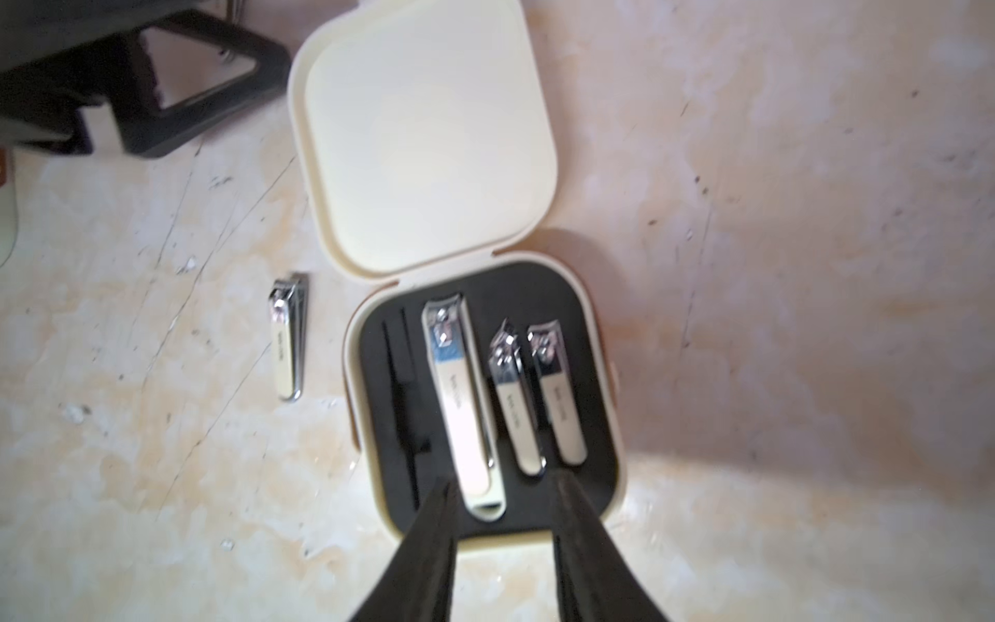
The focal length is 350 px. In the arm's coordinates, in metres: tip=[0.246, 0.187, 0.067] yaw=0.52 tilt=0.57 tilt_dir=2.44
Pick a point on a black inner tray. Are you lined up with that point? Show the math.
Black inner tray: pixel (523, 292)
Going straight down, the gripper lands at: (525, 447)
Error right in the picture ≈ 0.000 m
Error up in the picture ≈ 0.059 m
Picture right, in the arm's axes = (cos(yaw), sin(yaw)) = (cos(0.52), sin(0.52)) = (0.868, 0.497)
Picture up, in the arm's axes = (-sin(yaw), cos(yaw)) = (-0.497, 0.868)
Move = error right · picture right + error up · picture up = 0.000 · (0.868, 0.497) + 0.059 · (-0.497, 0.868) = (-0.029, 0.051) m
New position = tip + move = (0.246, 0.187) + (-0.029, 0.051) = (0.217, 0.238) m
Distance to move = √((-0.029)² + 0.051²) = 0.059 m
Lined up (within 0.02 m)? 0.059 ≥ 0.02, so no
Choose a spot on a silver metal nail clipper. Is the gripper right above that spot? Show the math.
Silver metal nail clipper: pixel (544, 333)
Going straight down, the gripper lands at: (525, 447)
Error right in the picture ≈ 0.009 m
Error up in the picture ≈ 0.043 m
Picture right, in the arm's axes = (cos(yaw), sin(yaw)) = (cos(0.52), sin(0.52)) = (0.868, 0.497)
Picture up, in the arm's axes = (-sin(yaw), cos(yaw)) = (-0.497, 0.868)
Move = error right · picture right + error up · picture up = 0.009 · (0.868, 0.497) + 0.043 · (-0.497, 0.868) = (-0.014, 0.042) m
New position = tip + move = (0.246, 0.187) + (-0.014, 0.042) = (0.232, 0.229) m
Distance to move = √((-0.014)² + 0.042²) = 0.044 m
Lined up (within 0.02 m)? 0.044 ≥ 0.02, so no
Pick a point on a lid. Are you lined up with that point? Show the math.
Lid: pixel (423, 135)
Going straight down, the gripper lands at: (525, 447)
Error right in the picture ≈ -0.044 m
Error up in the picture ≈ 0.124 m
Picture right, in the arm's axes = (cos(yaw), sin(yaw)) = (cos(0.52), sin(0.52)) = (0.868, 0.497)
Picture up, in the arm's axes = (-sin(yaw), cos(yaw)) = (-0.497, 0.868)
Move = error right · picture right + error up · picture up = -0.044 · (0.868, 0.497) + 0.124 · (-0.497, 0.868) = (-0.100, 0.086) m
New position = tip + move = (0.246, 0.187) + (-0.100, 0.086) = (0.146, 0.273) m
Distance to move = √((-0.100)² + 0.086²) = 0.132 m
Lined up (within 0.02 m)? 0.132 ≥ 0.02, so no
